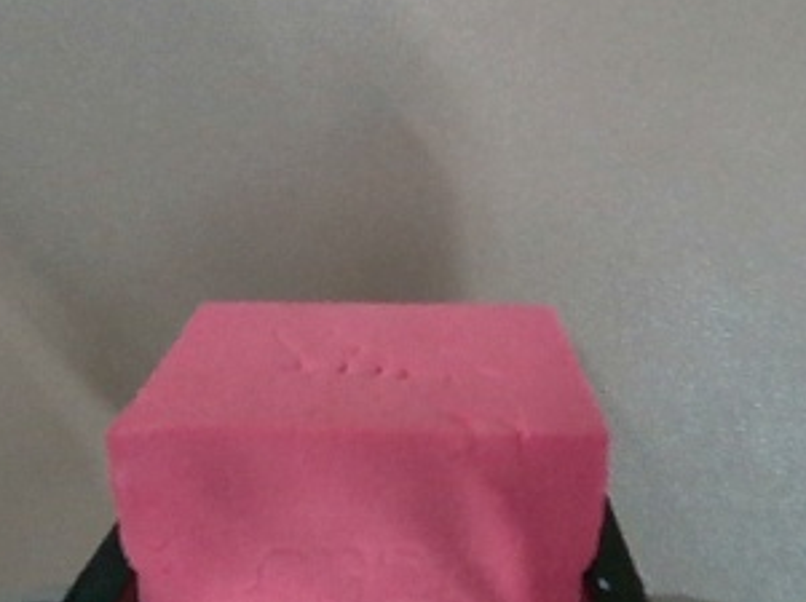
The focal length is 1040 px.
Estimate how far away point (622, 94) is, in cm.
21.3
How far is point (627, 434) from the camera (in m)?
0.225
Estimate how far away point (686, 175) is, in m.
0.216
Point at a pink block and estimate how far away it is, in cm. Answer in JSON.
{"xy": [360, 490], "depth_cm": 12.5}
